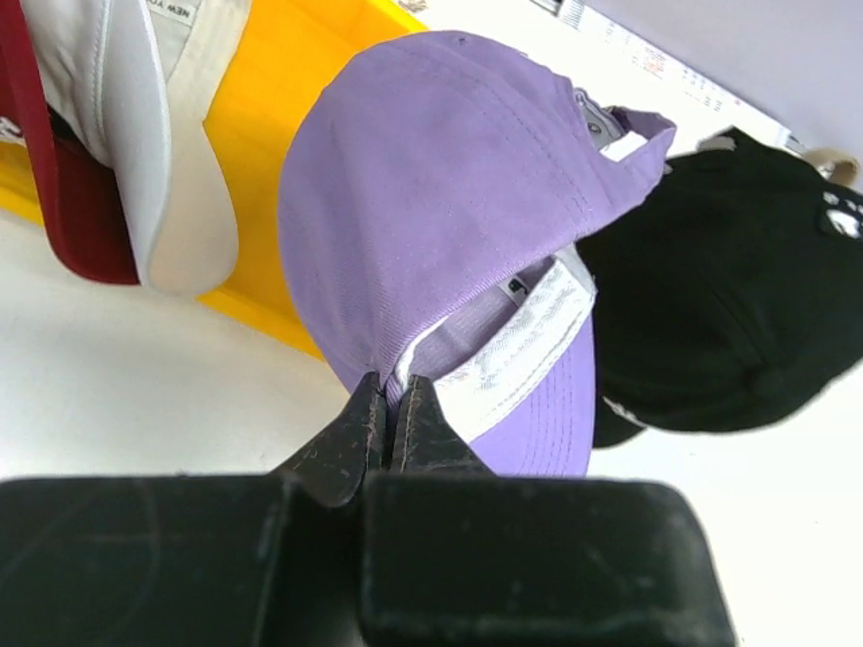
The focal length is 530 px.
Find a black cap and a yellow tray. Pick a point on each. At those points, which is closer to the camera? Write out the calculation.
Black cap: at (730, 306), depth ≈ 26.7 cm
Yellow tray: at (298, 43), depth ≈ 40.4 cm
Depths: 26.7 < 40.4
Closer: black cap
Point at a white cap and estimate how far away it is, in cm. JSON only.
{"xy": [105, 53], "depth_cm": 23.2}
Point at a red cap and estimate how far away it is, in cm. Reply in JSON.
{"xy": [78, 198], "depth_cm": 26.4}
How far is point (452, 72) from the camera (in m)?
0.171
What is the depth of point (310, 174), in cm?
16.6
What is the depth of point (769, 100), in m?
0.560
